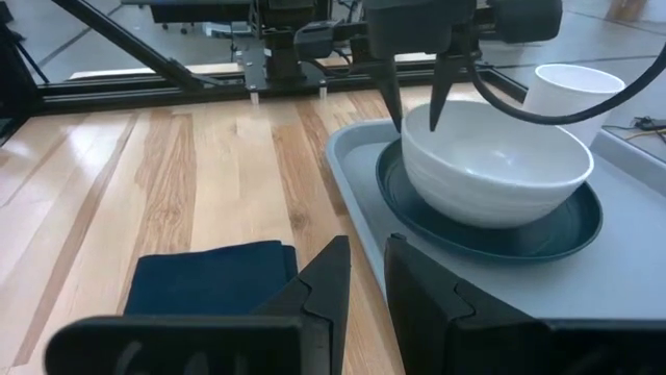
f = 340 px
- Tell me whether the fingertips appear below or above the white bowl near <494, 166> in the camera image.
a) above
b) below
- b
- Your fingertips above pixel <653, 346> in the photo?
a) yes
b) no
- a
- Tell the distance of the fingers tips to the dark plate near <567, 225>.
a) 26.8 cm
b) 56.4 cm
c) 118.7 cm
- a
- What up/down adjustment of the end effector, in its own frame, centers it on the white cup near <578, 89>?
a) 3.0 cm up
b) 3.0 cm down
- a
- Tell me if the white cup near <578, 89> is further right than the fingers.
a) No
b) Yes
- b
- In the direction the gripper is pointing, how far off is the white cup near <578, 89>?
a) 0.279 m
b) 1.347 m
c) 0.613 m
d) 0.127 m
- a
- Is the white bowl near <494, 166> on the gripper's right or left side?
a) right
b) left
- a
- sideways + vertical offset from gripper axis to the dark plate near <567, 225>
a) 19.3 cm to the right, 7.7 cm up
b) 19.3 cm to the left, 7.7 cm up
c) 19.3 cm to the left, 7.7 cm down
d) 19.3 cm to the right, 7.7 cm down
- d
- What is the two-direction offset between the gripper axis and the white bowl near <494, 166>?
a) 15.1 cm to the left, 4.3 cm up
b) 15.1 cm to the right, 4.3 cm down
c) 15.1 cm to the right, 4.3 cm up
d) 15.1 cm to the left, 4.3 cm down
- b
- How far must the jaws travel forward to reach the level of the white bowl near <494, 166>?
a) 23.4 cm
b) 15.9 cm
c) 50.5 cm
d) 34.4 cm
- a
